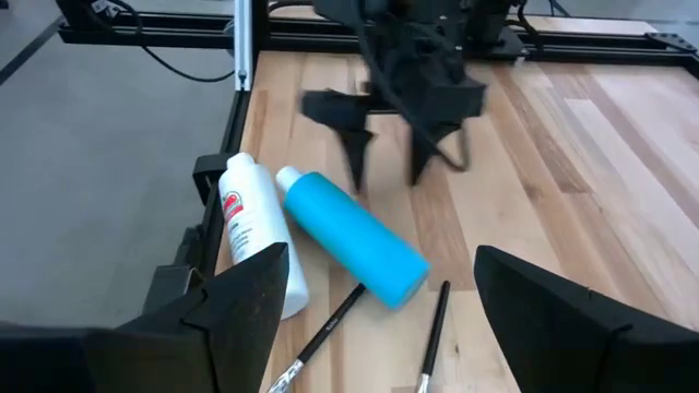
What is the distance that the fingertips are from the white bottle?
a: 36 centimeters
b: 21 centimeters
b: 21 centimeters
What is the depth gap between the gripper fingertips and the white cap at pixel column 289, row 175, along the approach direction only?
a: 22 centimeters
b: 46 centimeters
a: 22 centimeters
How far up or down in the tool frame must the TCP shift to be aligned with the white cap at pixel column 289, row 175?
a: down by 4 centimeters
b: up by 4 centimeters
a: down by 4 centimeters
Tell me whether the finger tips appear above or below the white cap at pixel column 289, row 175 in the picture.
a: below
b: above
a: below
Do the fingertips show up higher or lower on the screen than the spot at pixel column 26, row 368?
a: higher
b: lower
a: higher
